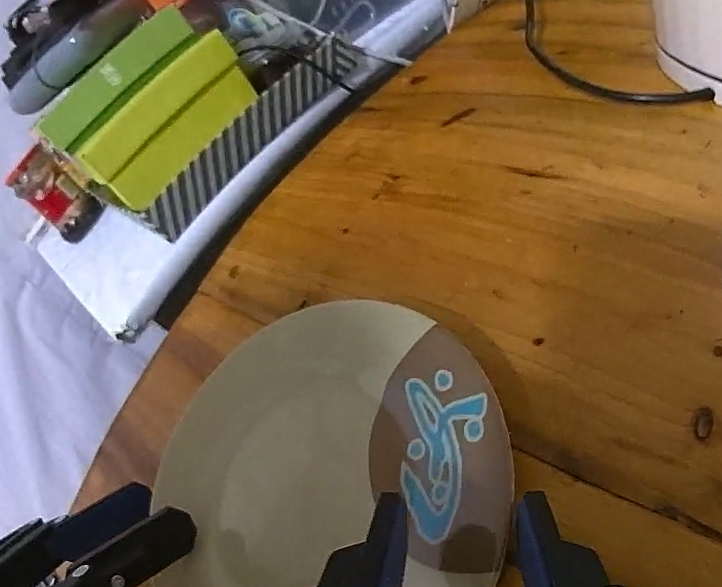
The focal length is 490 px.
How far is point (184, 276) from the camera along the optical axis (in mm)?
368

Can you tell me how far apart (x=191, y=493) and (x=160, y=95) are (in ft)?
1.029

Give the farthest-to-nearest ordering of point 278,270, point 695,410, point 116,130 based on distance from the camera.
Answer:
1. point 116,130
2. point 278,270
3. point 695,410

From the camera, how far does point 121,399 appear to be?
1050mm

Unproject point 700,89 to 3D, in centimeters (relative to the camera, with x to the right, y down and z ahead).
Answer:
(16.6, -11.8, 19.3)

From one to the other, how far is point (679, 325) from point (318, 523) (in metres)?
0.139

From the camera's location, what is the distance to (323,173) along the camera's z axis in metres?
0.302

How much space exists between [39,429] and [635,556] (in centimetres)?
118.6

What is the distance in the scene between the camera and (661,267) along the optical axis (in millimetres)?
152

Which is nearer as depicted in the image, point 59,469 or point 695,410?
point 695,410

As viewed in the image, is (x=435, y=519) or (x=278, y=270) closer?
(x=435, y=519)

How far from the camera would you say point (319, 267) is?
0.244m

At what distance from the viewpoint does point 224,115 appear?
394 mm

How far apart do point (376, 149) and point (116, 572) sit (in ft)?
0.843

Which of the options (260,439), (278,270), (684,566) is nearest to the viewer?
(684,566)

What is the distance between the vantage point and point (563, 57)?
275 mm

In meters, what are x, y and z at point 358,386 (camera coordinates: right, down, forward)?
(-0.001, 0.033, 0.169)

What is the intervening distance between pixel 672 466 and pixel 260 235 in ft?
0.821

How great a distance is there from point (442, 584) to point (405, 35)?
48.8 centimetres

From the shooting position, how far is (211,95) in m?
0.379

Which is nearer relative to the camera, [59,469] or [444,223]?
[444,223]

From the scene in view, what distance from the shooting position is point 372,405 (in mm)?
162

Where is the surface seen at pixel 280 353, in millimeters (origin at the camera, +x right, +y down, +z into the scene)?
(-32, 23, 192)
